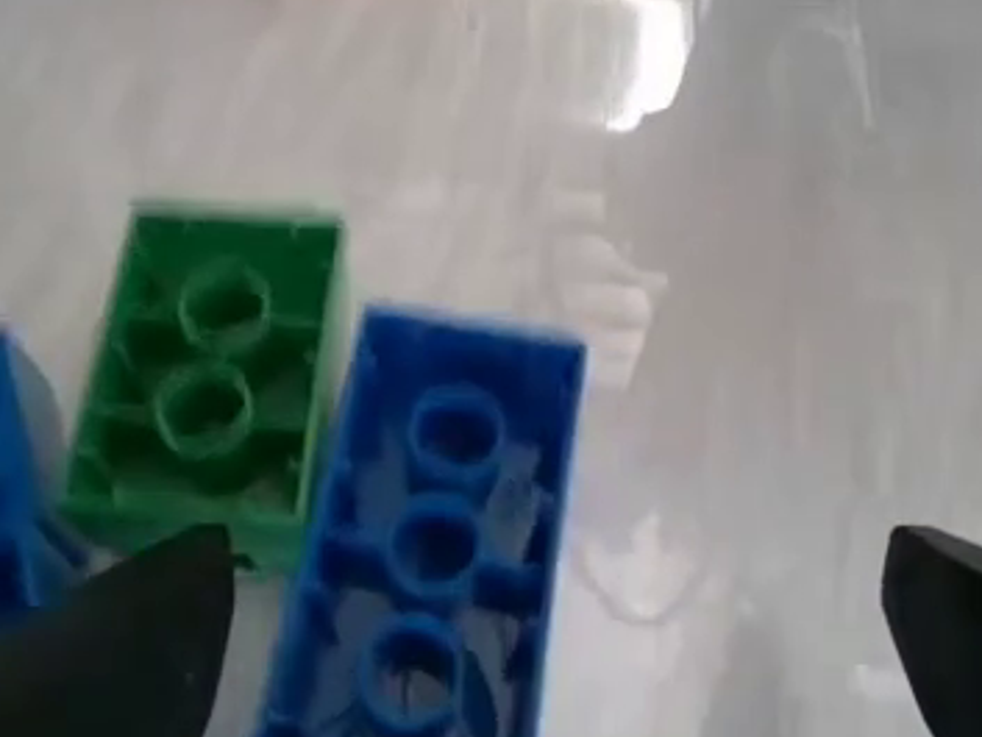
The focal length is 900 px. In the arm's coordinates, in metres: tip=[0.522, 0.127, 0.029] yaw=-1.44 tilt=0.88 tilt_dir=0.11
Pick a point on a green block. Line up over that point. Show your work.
Green block: at (204, 407)
Spot straight below the gripper: (545, 589)
Error right in the picture ~ -0.047 m
Error up in the picture ~ 0.023 m
Picture right, in the arm's axes = (cos(yaw), sin(yaw)) = (cos(-1.44), sin(-1.44)) = (0.130, -0.991)
Picture up, in the arm's axes = (-sin(yaw), cos(yaw)) = (0.991, 0.130)
Move = error right * picture right + error up * picture up = -0.047 * (0.130, -0.991) + 0.023 * (0.991, 0.130) = (0.017, 0.050) m
Target = tip + move = (0.522, 0.127) + (0.017, 0.050) = (0.539, 0.177) m
Distance to move = sqrt(0.017**2 + 0.050**2) = 0.053 m
Lined up before moving (within 0.02 m)? 0.053 >= 0.02, so no
